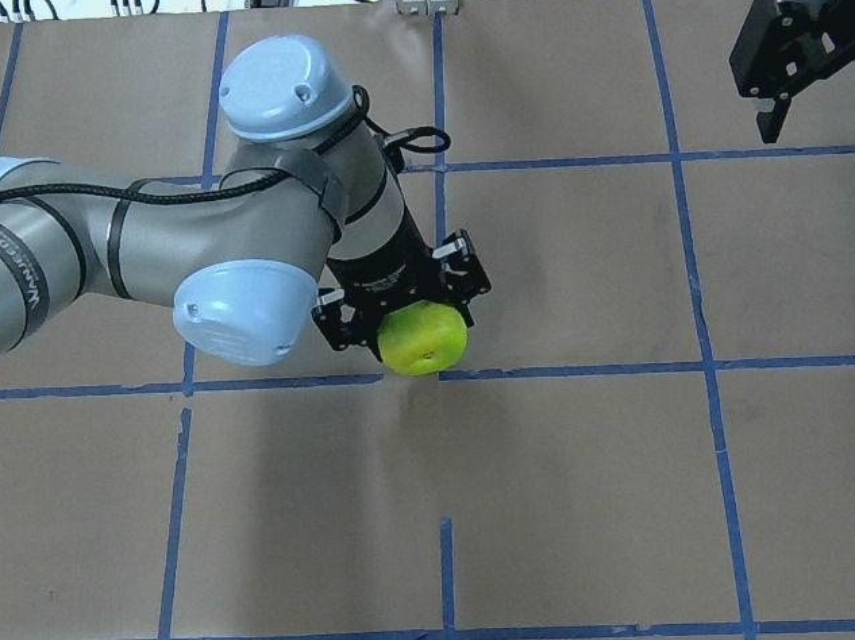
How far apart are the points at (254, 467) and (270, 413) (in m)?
0.053
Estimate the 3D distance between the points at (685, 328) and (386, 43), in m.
0.465
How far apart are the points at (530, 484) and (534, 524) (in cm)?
3.7
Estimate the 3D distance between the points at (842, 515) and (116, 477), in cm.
64.2
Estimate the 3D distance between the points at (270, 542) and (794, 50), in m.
0.558
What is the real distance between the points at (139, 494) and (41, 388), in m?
0.153
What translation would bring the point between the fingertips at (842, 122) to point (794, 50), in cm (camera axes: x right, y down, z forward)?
-4.6, -2.7, -4.4
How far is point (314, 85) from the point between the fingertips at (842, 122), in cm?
31.8
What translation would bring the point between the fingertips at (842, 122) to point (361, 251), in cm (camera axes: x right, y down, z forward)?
-29.7, 6.2, 10.6
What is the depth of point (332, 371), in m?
0.897
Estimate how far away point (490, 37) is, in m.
1.046
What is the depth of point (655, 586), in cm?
79.4
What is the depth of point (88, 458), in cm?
86.9
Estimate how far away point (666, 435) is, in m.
0.848
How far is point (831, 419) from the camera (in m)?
0.843
